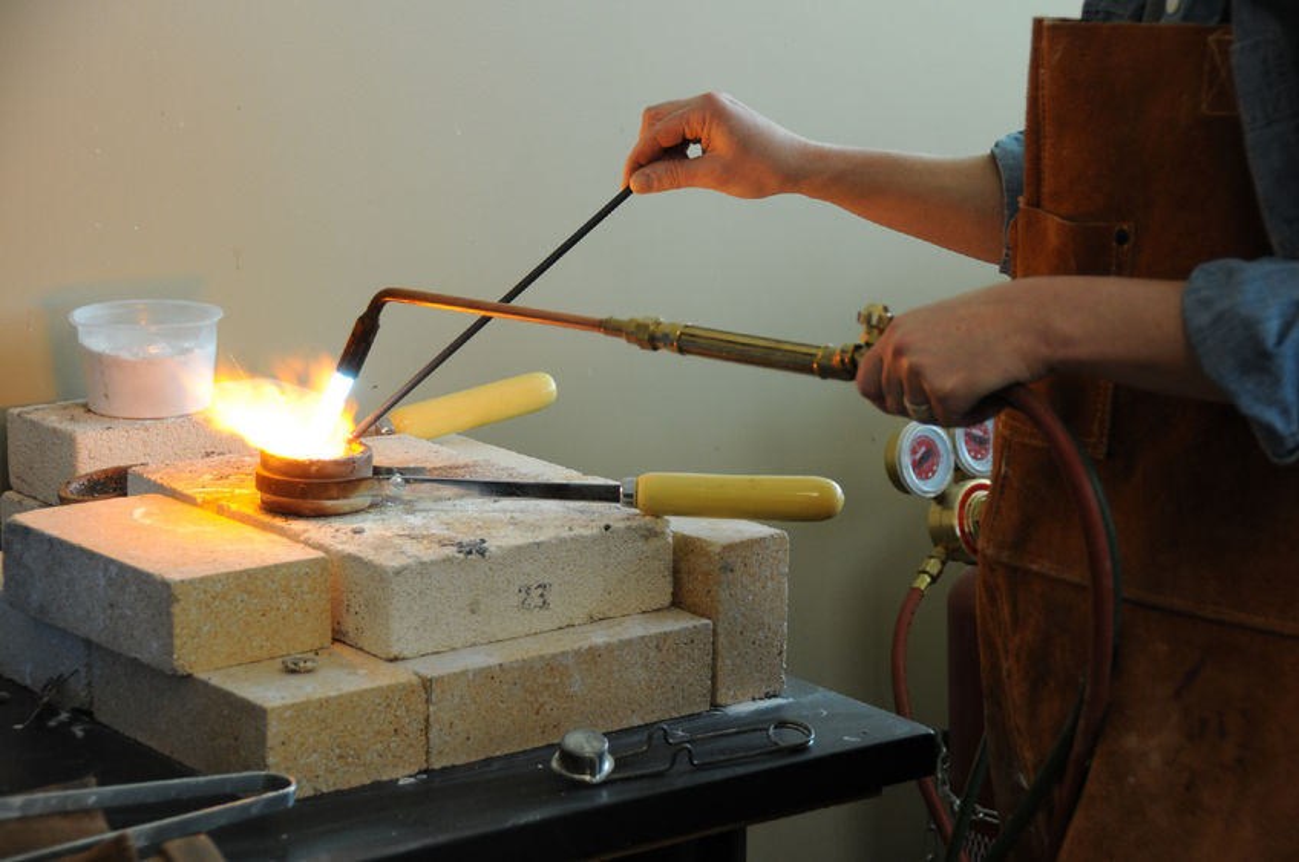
How long is the yellow handled tool at pixel x=667, y=495 at its longest point? Roughly is fine. About 0.3m
Edge to edge, how wide is the plastic container at pixel x=147, y=355? Roughly is fine. About 0.1m
Between the yellow handled tool at pixel x=667, y=495 and the plastic container at pixel x=147, y=355, how far is it? Roughly is fine. About 0.4m
i need the depth for the yellow handled tool at pixel x=667, y=495
Roughly is fine. About 1.4m
Tell me the distance from the camera to the plastic container at pixel x=147, y=355. Roughly is fine. About 1.6m
Looking at this photo, what's the depth of the metal rod at pixel x=487, y=319? Roughly is fine. About 1.6m
